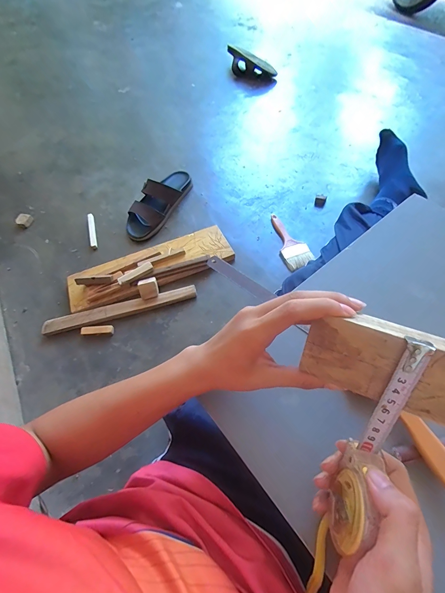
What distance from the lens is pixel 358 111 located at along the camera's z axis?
1114 mm

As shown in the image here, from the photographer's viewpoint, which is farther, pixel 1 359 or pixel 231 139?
pixel 231 139

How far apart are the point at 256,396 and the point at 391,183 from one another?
69.3cm

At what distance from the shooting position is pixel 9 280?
0.789 metres

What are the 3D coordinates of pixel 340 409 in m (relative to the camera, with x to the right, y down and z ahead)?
(0.130, 0.125, 0.324)

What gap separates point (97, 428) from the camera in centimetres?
32.0

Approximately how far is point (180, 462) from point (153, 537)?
113 mm

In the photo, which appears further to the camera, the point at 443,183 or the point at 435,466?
the point at 443,183

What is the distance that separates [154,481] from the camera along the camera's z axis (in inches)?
14.64

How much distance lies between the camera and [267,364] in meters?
0.270

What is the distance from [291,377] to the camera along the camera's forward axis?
10.45 inches

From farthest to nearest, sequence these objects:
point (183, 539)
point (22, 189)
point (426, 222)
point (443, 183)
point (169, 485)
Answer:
point (22, 189) → point (443, 183) → point (426, 222) → point (169, 485) → point (183, 539)

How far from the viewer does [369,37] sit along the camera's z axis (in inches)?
60.67

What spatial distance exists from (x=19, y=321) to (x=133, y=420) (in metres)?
0.562

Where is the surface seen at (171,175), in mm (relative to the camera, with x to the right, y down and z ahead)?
(-155, -368, 894)

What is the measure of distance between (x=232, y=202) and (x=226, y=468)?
2.261 ft

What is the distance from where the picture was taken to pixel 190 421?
403 millimetres

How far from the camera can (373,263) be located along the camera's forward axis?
42.6 centimetres

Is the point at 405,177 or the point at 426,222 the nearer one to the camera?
the point at 426,222

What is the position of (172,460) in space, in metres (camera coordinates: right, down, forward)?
(-0.069, 0.229, 0.409)

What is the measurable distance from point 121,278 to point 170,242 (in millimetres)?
159

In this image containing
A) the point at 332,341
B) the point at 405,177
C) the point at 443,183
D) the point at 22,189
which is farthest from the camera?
the point at 22,189

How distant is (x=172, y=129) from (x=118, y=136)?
20.3 centimetres
